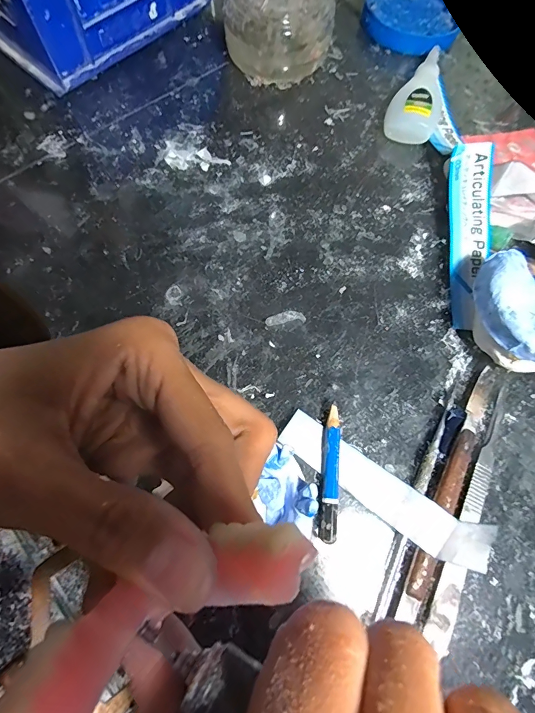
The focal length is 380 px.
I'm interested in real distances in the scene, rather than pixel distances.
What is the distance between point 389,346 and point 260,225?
0.110 m

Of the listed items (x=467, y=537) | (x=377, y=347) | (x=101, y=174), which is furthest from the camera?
(x=101, y=174)

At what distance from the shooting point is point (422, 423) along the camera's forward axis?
20.5cm

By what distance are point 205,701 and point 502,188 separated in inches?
11.17

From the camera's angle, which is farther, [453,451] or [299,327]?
[299,327]

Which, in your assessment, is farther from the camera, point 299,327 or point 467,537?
point 299,327

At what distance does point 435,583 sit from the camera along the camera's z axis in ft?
0.582

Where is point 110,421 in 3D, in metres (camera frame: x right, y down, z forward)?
(-0.055, 0.022, 0.132)

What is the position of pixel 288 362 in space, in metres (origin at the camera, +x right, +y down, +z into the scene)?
(0.012, 0.003, 0.213)

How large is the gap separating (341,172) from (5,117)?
0.760 feet

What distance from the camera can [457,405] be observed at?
20.6cm

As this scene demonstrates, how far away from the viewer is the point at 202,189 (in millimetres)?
248

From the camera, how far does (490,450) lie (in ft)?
0.650

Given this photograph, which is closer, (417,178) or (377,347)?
(377,347)

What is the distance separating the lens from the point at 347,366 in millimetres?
215

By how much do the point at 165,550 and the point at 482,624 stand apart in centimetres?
17.1

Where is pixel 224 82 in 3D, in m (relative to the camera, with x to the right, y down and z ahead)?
(-0.032, -0.204, 0.282)

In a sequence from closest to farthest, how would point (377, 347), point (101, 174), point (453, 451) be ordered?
point (453, 451) < point (377, 347) < point (101, 174)

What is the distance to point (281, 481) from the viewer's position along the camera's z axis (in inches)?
6.80

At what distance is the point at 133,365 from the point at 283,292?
13.2cm

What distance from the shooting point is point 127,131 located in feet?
0.852

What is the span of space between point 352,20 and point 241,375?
1.062 ft

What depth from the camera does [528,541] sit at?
18.9cm
